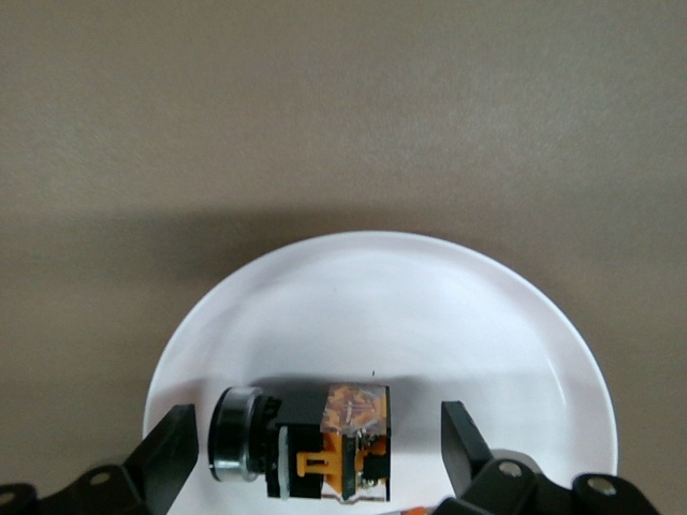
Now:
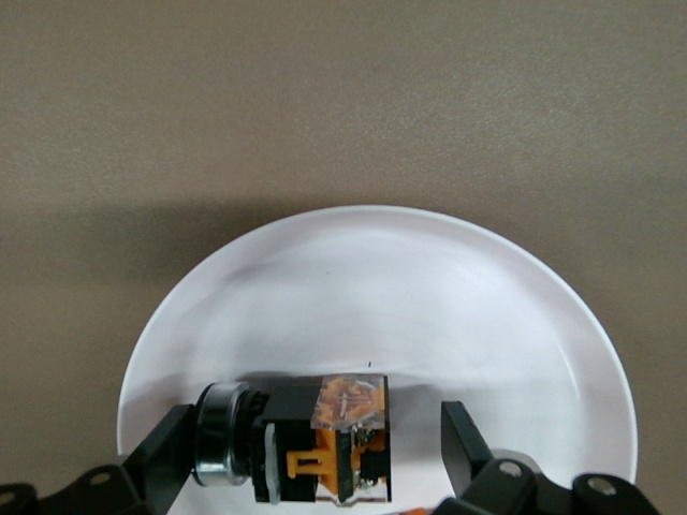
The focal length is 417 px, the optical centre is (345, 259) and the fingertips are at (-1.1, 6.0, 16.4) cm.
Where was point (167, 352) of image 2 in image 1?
[191, 359]
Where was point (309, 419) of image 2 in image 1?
[319, 424]
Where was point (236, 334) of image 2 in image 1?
[254, 343]
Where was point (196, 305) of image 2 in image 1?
[217, 318]
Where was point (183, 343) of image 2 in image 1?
[205, 351]
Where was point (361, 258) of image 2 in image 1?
[365, 276]
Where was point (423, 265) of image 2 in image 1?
[422, 283]
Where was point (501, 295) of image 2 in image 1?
[493, 308]
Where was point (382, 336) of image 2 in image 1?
[384, 346]
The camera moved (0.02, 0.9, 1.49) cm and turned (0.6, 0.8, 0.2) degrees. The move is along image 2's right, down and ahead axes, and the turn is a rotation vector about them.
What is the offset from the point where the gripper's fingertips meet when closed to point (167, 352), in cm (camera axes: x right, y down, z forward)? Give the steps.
Same point in image 1: (191, 359)
Lens distortion: small
With the camera's turn undone = (191, 359) rotated by (-0.6, -0.8, -0.2) degrees = (184, 365)
Shift in x = 184 − 167 = 17 px
Pixels from centre = 184 − 345 = -161 px
Depth = (focal length × move right − pixels from centre × move ahead) ÷ shift = (417 × 0.02 − (-161) × 1.49) ÷ 17 = (8.34 − (-239.89)) ÷ 17 = 248.23 ÷ 17 = 14.6 cm
Right of the camera = (x − centre x) × depth ÷ focal length = (167 − 345) × 14.6 ÷ 417 = -6.2 cm
Down from the camera = (y − centre y) × depth ÷ focal length = (352 − 259) × 14.6 ÷ 417 = 3.3 cm
From the fingertips = (right, down, depth) − fingertips = (-6.2, 3.3, 14.6) − (-1.1, 6.0, 16.4) = (-5.1, -2.7, -1.8) cm
Between the fingers? no
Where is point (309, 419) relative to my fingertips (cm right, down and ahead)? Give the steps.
Same point in image 1: (319, 424)
Lens distortion: small
With the camera's turn undone = (319, 424) rotated by (-0.6, -0.8, -0.2) degrees = (314, 429)
Shift in y = 429 − 419 = 10 px
Pixels from centre = 429 − 259 = 170 px
Depth = (focal length × move down − pixels from centre × move ahead) ÷ shift = (417 × 0.9 − 170 × 1.49) ÷ 10 = (375.3 − 253.3) ÷ 10 = 122 ÷ 10 = 12.2 cm
Right of the camera = (x − centre x) × depth ÷ focal length = (309 − 345) × 12.2 ÷ 417 = -1.1 cm
Down from the camera = (y − centre y) × depth ÷ focal length = (419 − 259) × 12.2 ÷ 417 = 4.7 cm
From the fingertips = (right, down, depth) − fingertips = (-1.1, 4.7, 12.2) − (-1.1, 6.0, 16.4) = (0.0, -1.3, -4.2) cm
Between the fingers? maybe
